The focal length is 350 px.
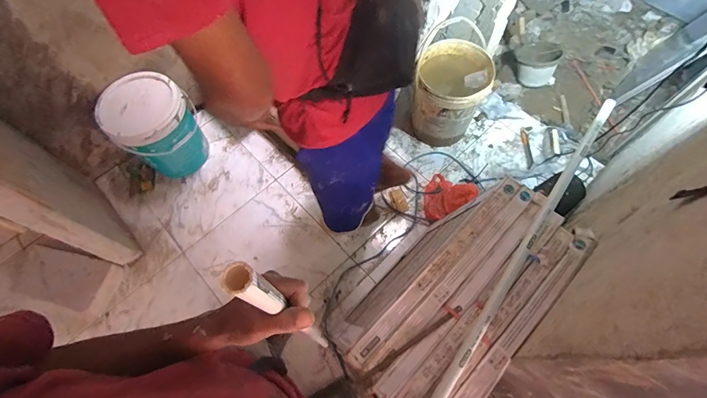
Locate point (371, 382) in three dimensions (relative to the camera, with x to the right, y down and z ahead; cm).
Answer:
(3.8, 38.8, 74.7)

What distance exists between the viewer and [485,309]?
2.563 ft

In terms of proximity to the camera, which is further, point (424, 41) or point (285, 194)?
point (285, 194)

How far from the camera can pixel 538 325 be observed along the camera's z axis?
2.499ft

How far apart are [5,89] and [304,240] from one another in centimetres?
116.1

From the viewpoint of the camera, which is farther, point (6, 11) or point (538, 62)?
point (538, 62)

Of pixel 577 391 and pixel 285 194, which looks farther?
pixel 285 194

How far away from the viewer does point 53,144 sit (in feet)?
4.75

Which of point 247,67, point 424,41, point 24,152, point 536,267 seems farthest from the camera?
point 424,41

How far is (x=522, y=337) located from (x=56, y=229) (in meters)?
1.35

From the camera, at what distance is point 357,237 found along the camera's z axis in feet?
4.98

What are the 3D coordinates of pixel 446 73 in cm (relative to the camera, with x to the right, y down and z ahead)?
(41.5, -56.1, 158.0)

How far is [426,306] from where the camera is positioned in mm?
812

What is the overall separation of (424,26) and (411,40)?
2.645 feet

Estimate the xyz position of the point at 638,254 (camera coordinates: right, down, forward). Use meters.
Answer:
(0.490, 0.095, 0.608)

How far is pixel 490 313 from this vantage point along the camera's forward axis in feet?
2.52

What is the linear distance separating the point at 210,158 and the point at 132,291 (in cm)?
67.6

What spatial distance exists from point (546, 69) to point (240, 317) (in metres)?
2.02

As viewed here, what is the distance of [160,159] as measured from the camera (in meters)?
1.49

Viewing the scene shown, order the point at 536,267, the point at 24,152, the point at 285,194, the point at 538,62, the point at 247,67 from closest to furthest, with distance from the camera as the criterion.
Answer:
1. the point at 247,67
2. the point at 536,267
3. the point at 24,152
4. the point at 285,194
5. the point at 538,62

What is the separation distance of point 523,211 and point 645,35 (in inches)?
82.49

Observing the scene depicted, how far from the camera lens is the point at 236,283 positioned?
9.42 inches

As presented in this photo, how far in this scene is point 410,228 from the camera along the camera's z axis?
152.7 cm
